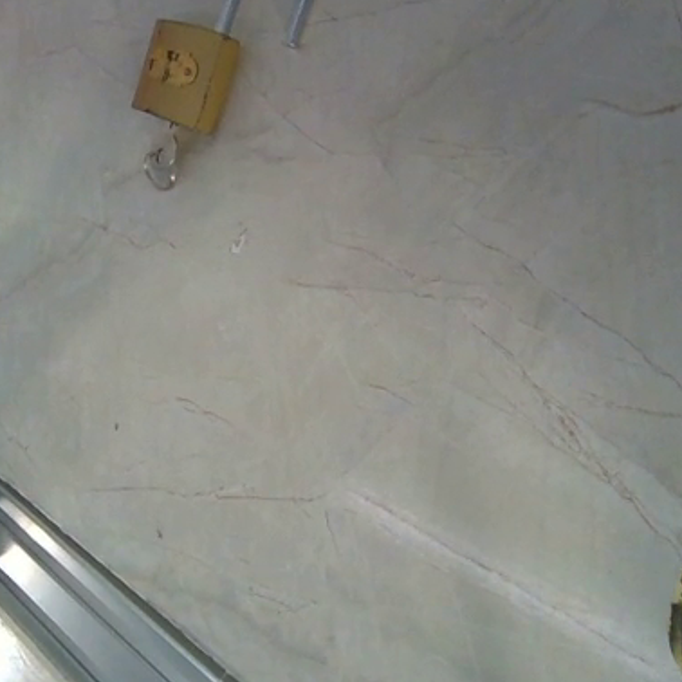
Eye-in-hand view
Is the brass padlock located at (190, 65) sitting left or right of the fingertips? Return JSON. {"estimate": "left"}
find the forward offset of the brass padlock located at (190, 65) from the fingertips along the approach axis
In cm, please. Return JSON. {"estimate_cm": 23.4}
